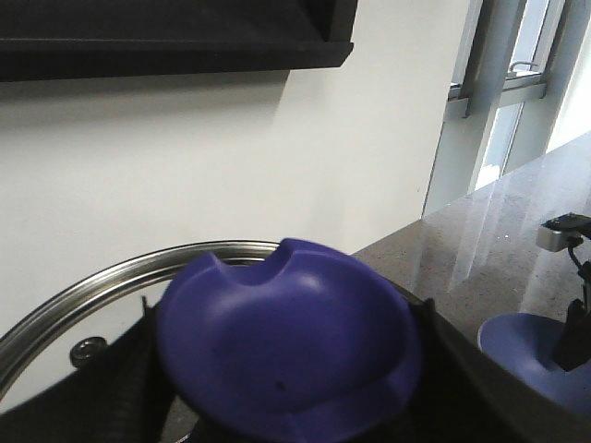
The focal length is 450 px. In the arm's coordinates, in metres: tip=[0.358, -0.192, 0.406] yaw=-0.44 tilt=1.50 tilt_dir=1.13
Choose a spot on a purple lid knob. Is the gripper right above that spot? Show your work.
Purple lid knob: at (285, 342)
Where the gripper would land: (294, 332)
Error right in the image ~ -0.003 m
Error up in the image ~ -0.012 m
Image right, in the arm's axes = (cos(yaw), sin(yaw)) = (cos(-0.44), sin(-0.44)) = (0.905, -0.426)
Image up, in the arm's axes = (-sin(yaw), cos(yaw)) = (0.426, 0.905)
Move = error right * image right + error up * image up = -0.003 * (0.905, -0.426) + (-0.012) * (0.426, 0.905) = (-0.008, -0.010) m
Target = tip + move = (0.358, -0.192) + (-0.008, -0.010) = (0.350, -0.202) m
Length of the move = sqrt((-0.008)**2 + (-0.010)**2) = 0.013 m
Lined up (within 0.02 m)? 0.013 < 0.02, so yes
